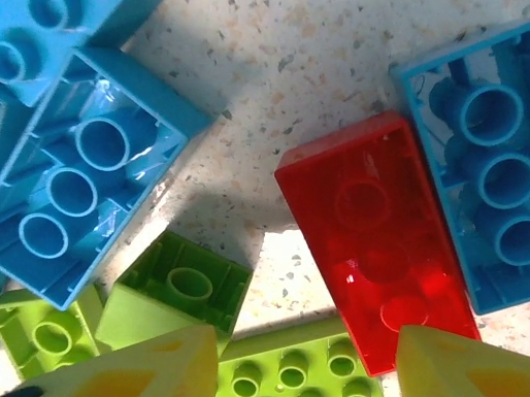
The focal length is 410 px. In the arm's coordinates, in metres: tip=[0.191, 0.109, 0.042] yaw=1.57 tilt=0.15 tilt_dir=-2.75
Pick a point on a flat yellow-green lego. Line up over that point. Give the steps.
Flat yellow-green lego: at (297, 389)
Where the gripper would land: (312, 269)
Error right in the image ≈ -0.005 m
Error up in the image ≈ -0.042 m
Image right, in the arm's axes = (cos(yaw), sin(yaw)) = (cos(1.57), sin(1.57)) = (0.001, 1.000)
Image up, in the arm's axes = (-sin(yaw), cos(yaw)) = (-1.000, 0.001)
Move = error right × image right + error up × image up = -0.005 × (0.001, 1.000) + (-0.042) × (-1.000, 0.001) = (0.042, -0.005) m
Target = tip + move = (0.191, 0.109) + (0.042, -0.005) = (0.233, 0.104) m
Length of the move = √(0.042² + (-0.005)²) = 0.042 m
Lined up before moving (within 0.02 m)? 0.042 ≥ 0.02, so no
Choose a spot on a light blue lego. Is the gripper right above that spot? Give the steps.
Light blue lego: at (505, 164)
Where the gripper would land: (312, 269)
Error right in the image ≈ 0.048 m
Error up in the image ≈ 0.038 m
Image right, in the arm's axes = (cos(yaw), sin(yaw)) = (cos(1.57), sin(1.57)) = (0.001, 1.000)
Image up, in the arm's axes = (-sin(yaw), cos(yaw)) = (-1.000, 0.001)
Move = error right × image right + error up × image up = 0.048 × (0.001, 1.000) + 0.038 × (-1.000, 0.001) = (-0.038, 0.048) m
Target = tip + move = (0.191, 0.109) + (-0.038, 0.048) = (0.153, 0.157) m
Length of the move = √((-0.038)² + 0.048²) = 0.061 m
Lined up (within 0.02 m)? 0.061 ≥ 0.02, so no
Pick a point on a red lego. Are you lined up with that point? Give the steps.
Red lego: at (376, 242)
Where the gripper would land: (312, 269)
Error right in the image ≈ 0.016 m
Error up in the image ≈ 0.020 m
Image right, in the arm's axes = (cos(yaw), sin(yaw)) = (cos(1.57), sin(1.57)) = (0.001, 1.000)
Image up, in the arm's axes = (-sin(yaw), cos(yaw)) = (-1.000, 0.001)
Move = error right × image right + error up × image up = 0.016 × (0.001, 1.000) + 0.020 × (-1.000, 0.001) = (-0.020, 0.016) m
Target = tip + move = (0.191, 0.109) + (-0.020, 0.016) = (0.171, 0.125) m
Length of the move = √((-0.020)² + 0.016²) = 0.026 m
Lined up (within 0.02 m)? 0.026 ≥ 0.02, so no
